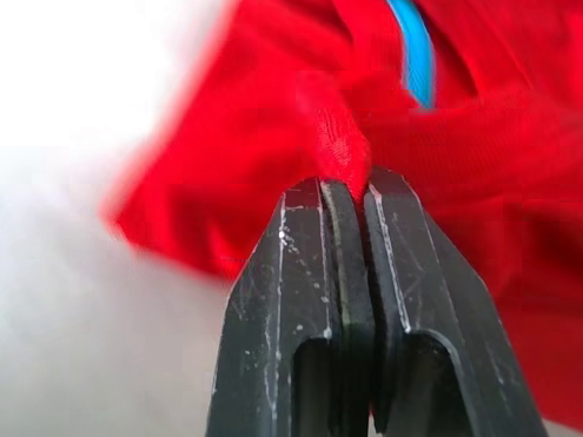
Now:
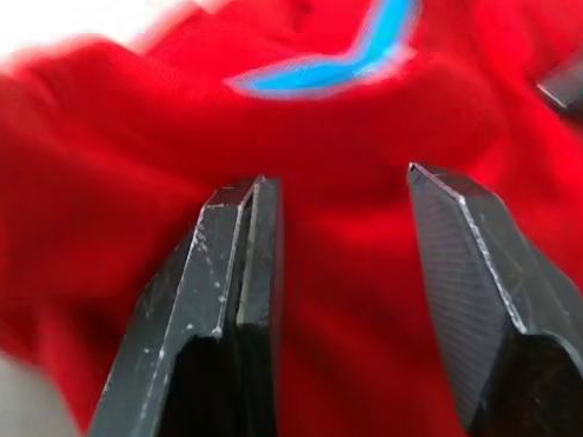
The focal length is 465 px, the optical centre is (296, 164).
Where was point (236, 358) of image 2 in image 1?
on the gripper
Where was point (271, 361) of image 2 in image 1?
on the gripper
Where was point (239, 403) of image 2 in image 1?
on the gripper
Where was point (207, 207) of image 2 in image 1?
on the gripper
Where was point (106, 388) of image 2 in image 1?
on the gripper
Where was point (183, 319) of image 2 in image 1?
on the gripper
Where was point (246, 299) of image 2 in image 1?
on the gripper
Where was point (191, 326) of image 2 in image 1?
on the gripper
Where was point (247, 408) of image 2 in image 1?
on the gripper
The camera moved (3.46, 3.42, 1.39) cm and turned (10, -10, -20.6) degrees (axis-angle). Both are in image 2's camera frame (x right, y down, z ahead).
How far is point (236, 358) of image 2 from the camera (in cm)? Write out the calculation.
Match in image 1: it moves with the camera, so can't triangulate
Depth ≈ 5.7 cm
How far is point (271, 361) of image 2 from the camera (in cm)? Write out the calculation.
Match in image 1: it moves with the camera, so can't triangulate
Depth ≈ 6.0 cm
